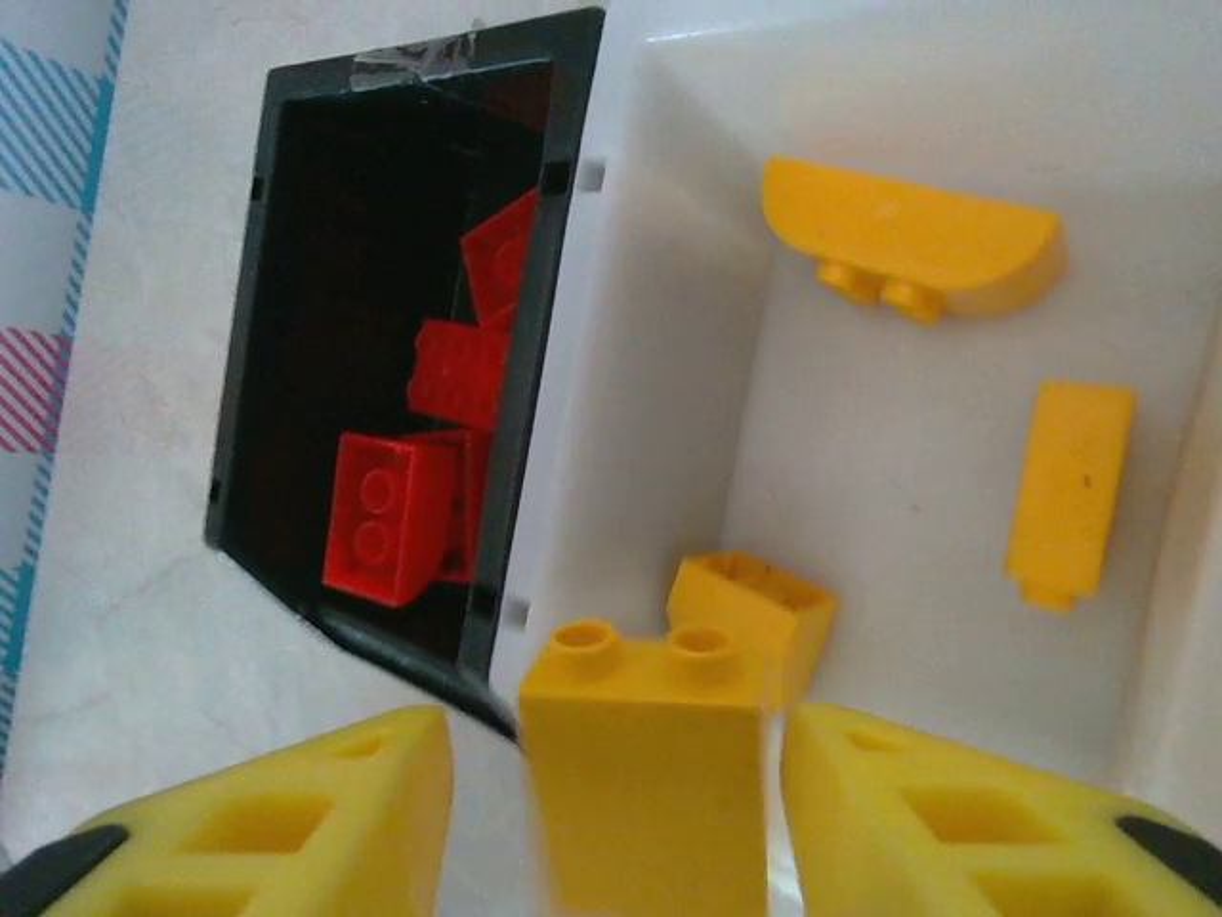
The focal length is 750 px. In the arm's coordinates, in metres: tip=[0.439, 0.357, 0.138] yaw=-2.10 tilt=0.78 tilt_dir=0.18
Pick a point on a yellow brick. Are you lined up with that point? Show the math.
Yellow brick: pixel (640, 755)
Where the gripper would land if lowered straight down: (614, 744)
Offset right in the picture: about 0.004 m
Offset up in the picture: about -0.001 m
Picture right, in the arm's axes = (cos(yaw), sin(yaw)) = (cos(-2.10), sin(-2.10)) = (-0.505, -0.863)
Picture up, in the arm's axes = (-sin(yaw), cos(yaw)) = (0.863, -0.505)
Move = offset right * picture right + offset up * picture up = 0.004 * (-0.505, -0.863) + (-0.001) * (0.863, -0.505) = (-0.003, -0.003) m
Goal = tip + move = (0.439, 0.357) + (-0.003, -0.003) = (0.436, 0.354) m
Distance to move = sqrt((-0.003)^2 + (-0.003)^2) = 0.004 m
Lined up (within 0.02 m)? 0.004 < 0.02, so yes
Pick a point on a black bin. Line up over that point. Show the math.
Black bin: pixel (325, 249)
Where the gripper would land if lowered straight down: (614, 744)
Offset right in the picture: about -0.147 m
Offset up in the picture: about 0.118 m
Picture right, in the arm's axes = (cos(yaw), sin(yaw)) = (cos(-2.10), sin(-2.10)) = (-0.505, -0.863)
Picture up, in the arm's axes = (-sin(yaw), cos(yaw)) = (0.863, -0.505)
Move = offset right * picture right + offset up * picture up = -0.147 * (-0.505, -0.863) + 0.118 * (0.863, -0.505) = (0.176, 0.067) m
Goal = tip + move = (0.439, 0.357) + (0.176, 0.067) = (0.615, 0.424) m
Distance to move = sqrt(0.176^2 + 0.067^2) = 0.188 m
Lined up to begin with (within 0.02 m)? 0.188 >= 0.02, so no
